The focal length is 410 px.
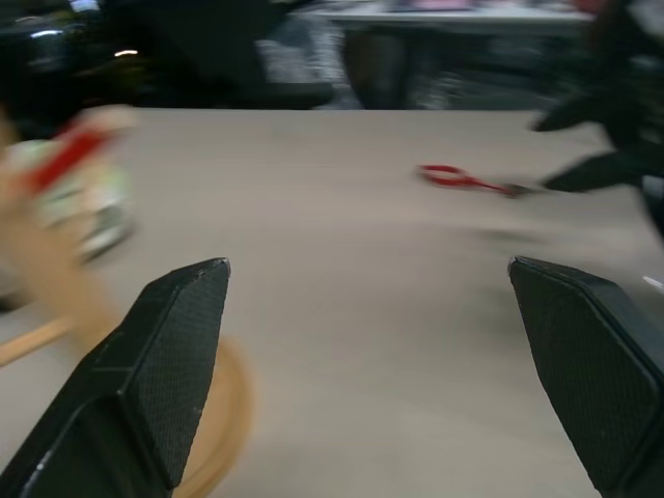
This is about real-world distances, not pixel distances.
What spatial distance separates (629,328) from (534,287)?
2.6 centimetres

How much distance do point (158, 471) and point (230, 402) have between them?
0.196m

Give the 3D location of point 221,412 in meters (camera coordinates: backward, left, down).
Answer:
(-0.245, 0.066, 0.098)

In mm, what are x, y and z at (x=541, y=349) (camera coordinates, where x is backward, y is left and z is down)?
(-86, -44, 21)

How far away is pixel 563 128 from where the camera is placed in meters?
0.318

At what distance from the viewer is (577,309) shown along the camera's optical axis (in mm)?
74

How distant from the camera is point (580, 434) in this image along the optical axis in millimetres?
72

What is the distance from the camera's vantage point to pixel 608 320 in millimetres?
67

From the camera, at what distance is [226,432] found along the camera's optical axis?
237 mm

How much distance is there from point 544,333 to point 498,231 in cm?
30.6

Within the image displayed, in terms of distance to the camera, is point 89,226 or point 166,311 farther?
point 89,226

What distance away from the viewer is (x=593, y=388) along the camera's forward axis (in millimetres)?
68

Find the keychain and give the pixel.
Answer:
(455, 178)

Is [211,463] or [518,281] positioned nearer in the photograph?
[518,281]

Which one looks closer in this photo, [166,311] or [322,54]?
[166,311]

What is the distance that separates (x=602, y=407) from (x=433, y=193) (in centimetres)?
37.7

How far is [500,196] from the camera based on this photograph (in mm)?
413

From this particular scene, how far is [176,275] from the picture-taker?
82 mm
